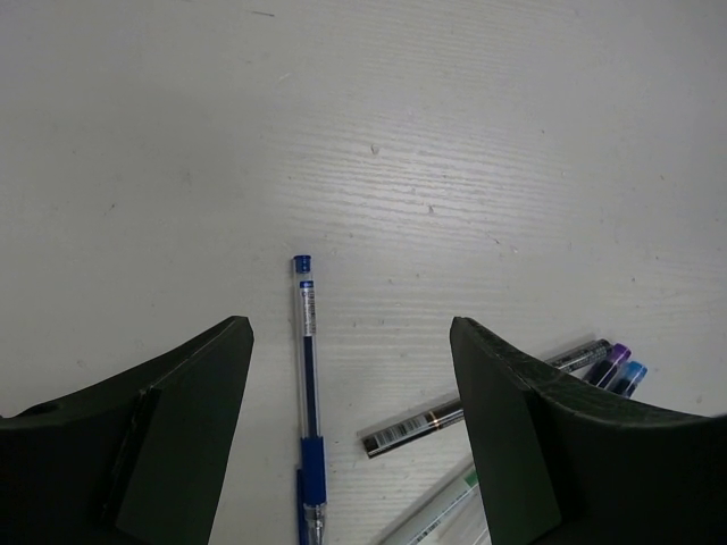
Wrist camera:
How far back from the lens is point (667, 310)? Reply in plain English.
Measured from the camera, point (667, 310) is 25.3 cm away.
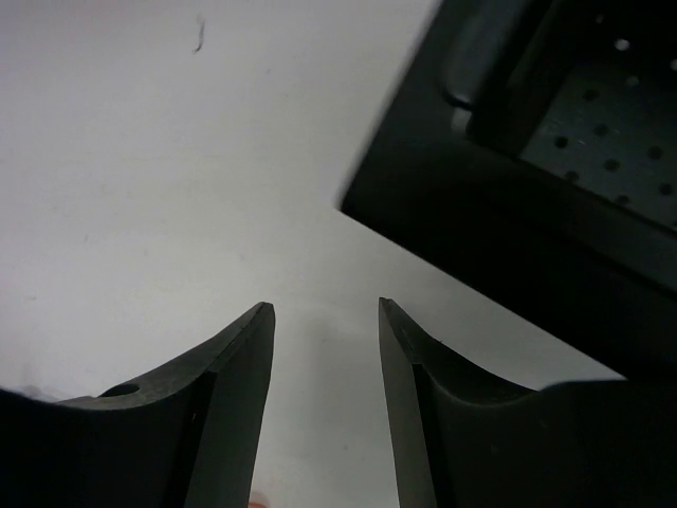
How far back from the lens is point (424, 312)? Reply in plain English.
Measured from the camera, point (424, 312) is 18.4 cm away.
